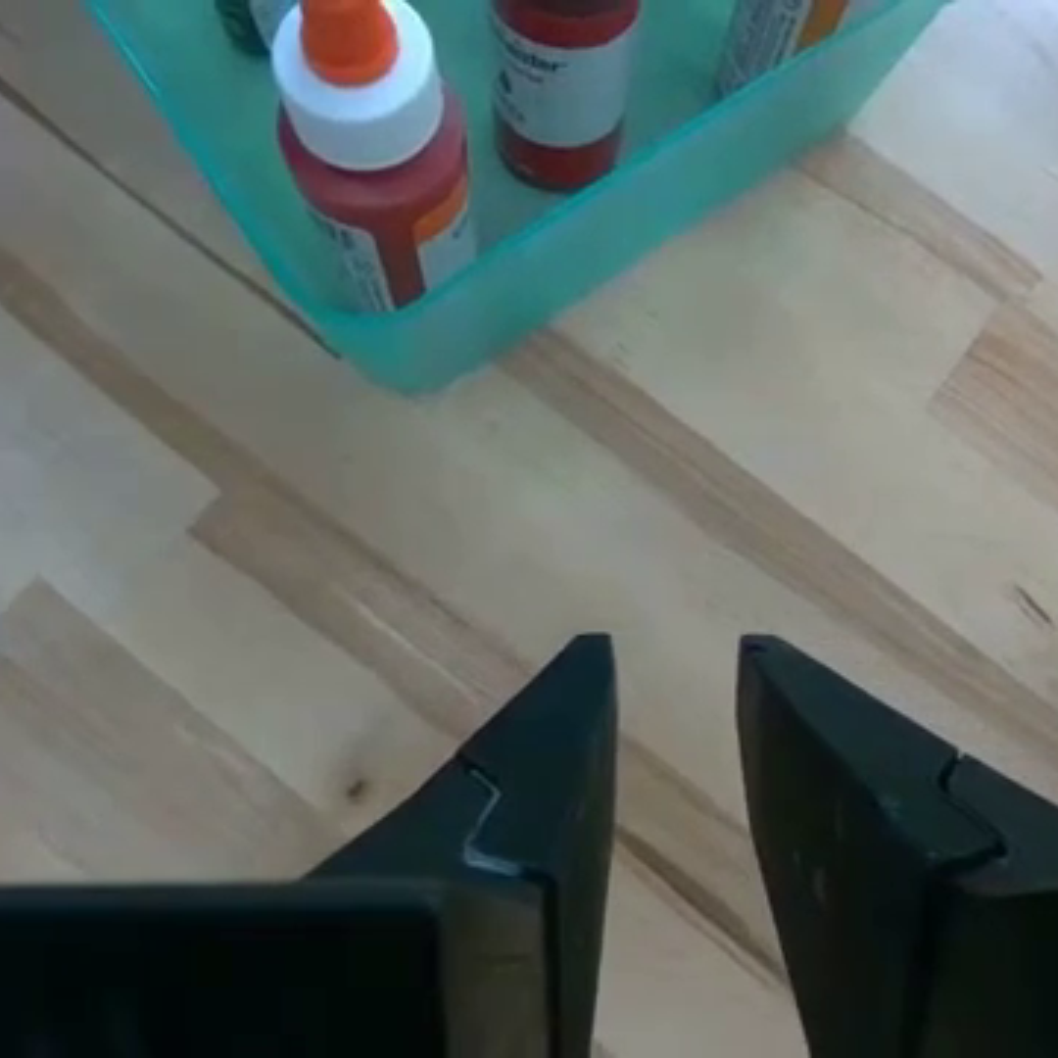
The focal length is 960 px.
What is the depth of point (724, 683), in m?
0.238
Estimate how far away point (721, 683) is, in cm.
23.8
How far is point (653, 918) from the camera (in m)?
0.225
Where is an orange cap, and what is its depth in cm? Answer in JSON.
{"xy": [351, 57], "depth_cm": 15.1}
